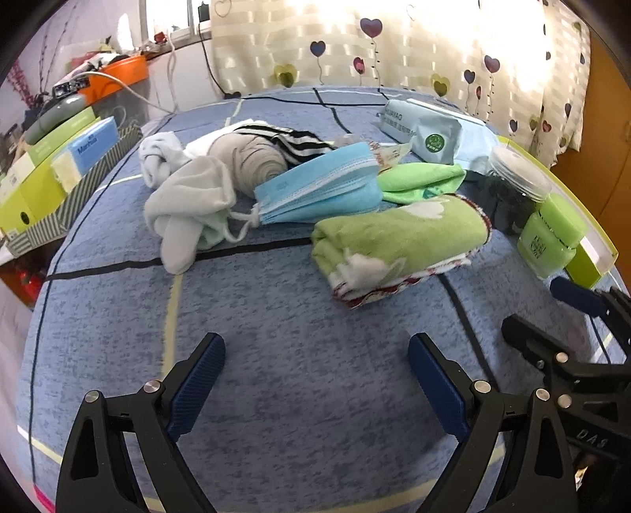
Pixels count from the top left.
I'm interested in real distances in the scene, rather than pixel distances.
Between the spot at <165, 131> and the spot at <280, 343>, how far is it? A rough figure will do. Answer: about 45 cm
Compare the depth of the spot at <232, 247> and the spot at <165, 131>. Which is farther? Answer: the spot at <165, 131>
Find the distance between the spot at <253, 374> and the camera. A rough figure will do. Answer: about 11 cm
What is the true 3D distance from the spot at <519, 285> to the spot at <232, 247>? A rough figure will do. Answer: about 21 cm
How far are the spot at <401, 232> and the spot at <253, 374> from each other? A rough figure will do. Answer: about 10 cm
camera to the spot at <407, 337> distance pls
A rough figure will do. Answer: about 12 cm
